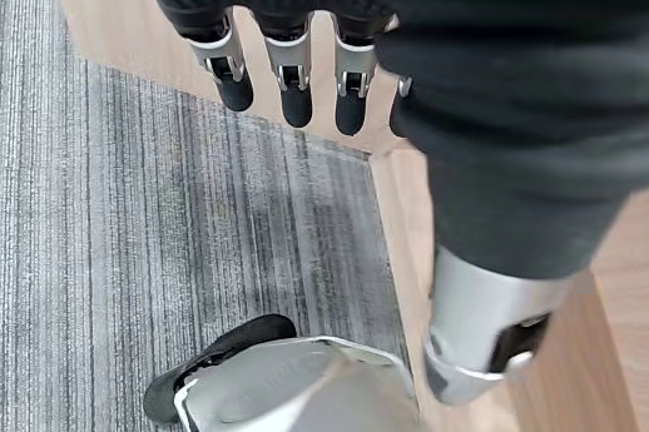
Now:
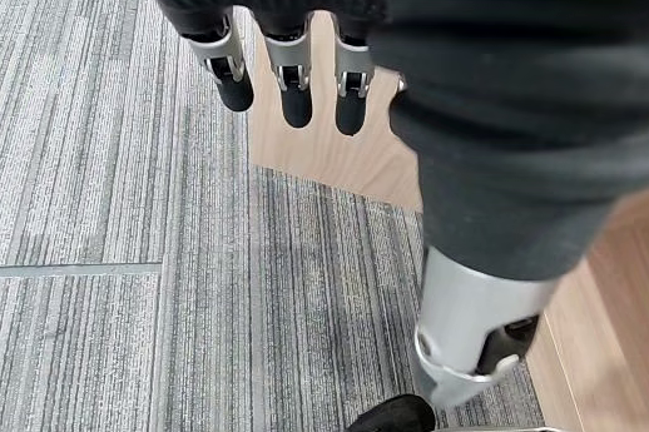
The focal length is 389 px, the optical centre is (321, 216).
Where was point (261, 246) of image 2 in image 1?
[104, 161]
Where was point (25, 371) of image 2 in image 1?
out of view
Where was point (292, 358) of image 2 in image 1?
[142, 284]
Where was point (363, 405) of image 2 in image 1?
[224, 326]
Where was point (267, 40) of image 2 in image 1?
on the gripper
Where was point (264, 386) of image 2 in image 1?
[108, 314]
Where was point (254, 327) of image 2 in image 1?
[95, 252]
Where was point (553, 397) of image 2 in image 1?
[410, 308]
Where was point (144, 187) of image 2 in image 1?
out of view
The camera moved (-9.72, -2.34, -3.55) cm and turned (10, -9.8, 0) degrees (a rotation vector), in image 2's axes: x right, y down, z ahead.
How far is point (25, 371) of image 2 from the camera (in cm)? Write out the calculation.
In image 1: out of view, so can't triangulate
Estimated depth: about 46.5 cm
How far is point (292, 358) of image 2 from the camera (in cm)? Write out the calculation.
In image 1: (142, 284)
Lens distortion: small
Without the rotation = (142, 284) rotated by (-10, 9.8, 0) degrees = (211, 350)
Parallax in x = 211 - 292 = -81 px
Pixels from centre = 211 - 321 = -110 px
Depth = (focal length * move right - pixels from centre * move ahead) / parallax = (389 * (-9.72) - (-110) * (-3.55)) / (-81) = (-3781.08 - 390.5) / (-81) = -4171.58 / (-81) = 51.5 cm
